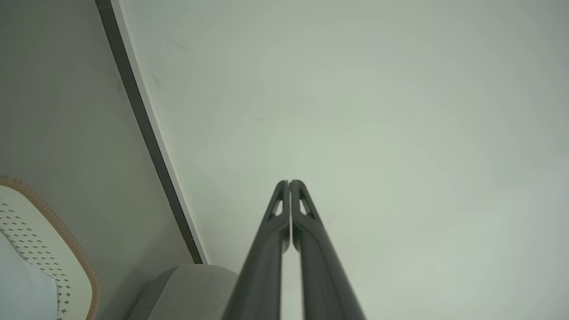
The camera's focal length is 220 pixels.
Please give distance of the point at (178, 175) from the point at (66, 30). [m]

Around 0.457 m

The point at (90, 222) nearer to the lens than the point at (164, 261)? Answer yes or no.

Yes

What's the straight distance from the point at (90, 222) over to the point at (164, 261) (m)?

Around 0.335 m

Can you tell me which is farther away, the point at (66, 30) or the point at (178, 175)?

The point at (178, 175)

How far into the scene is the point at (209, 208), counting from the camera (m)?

Around 0.805 m

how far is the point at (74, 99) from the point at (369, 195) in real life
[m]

Around 0.843 m

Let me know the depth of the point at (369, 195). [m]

Around 0.734 m

